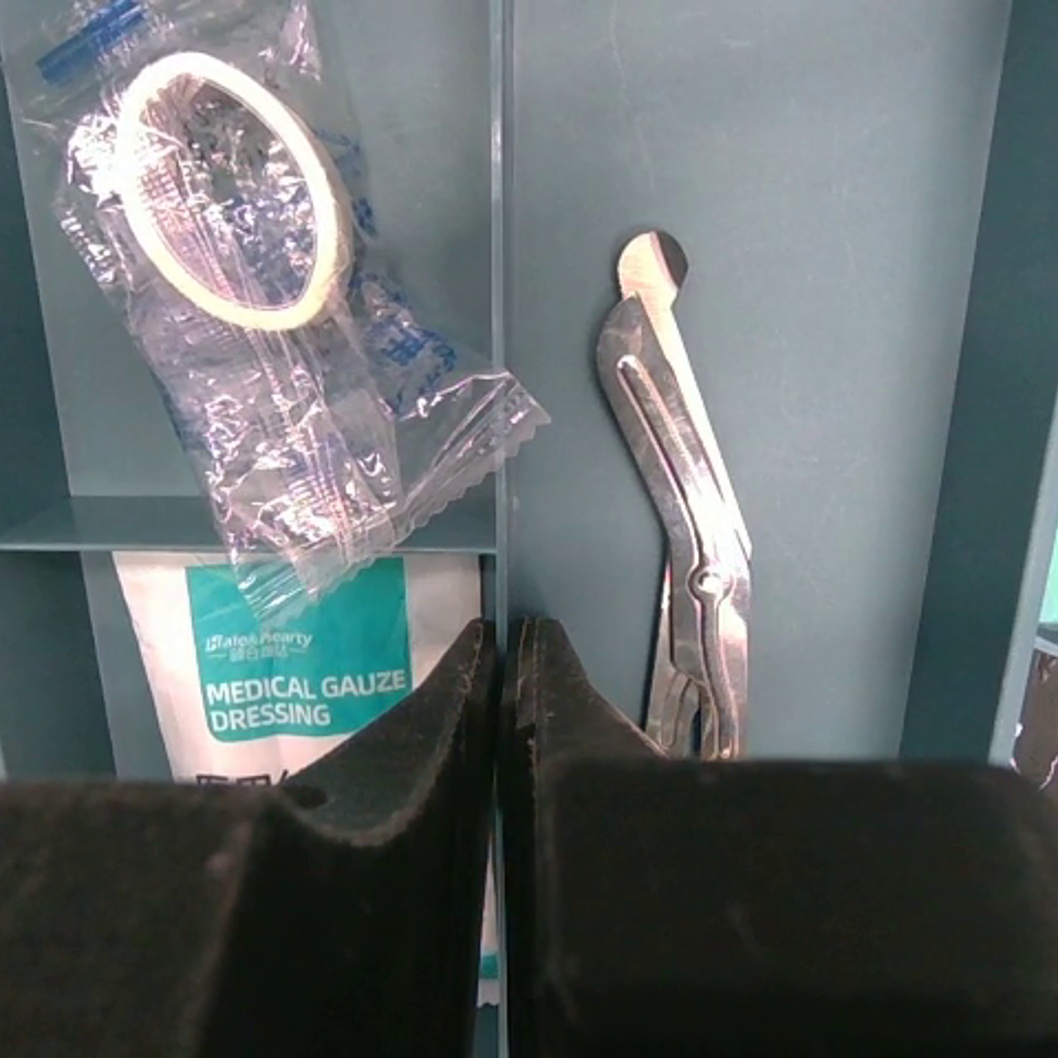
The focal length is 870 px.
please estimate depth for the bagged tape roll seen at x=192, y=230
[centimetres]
11.8 cm.

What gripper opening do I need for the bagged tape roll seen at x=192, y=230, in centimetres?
3.7 cm.

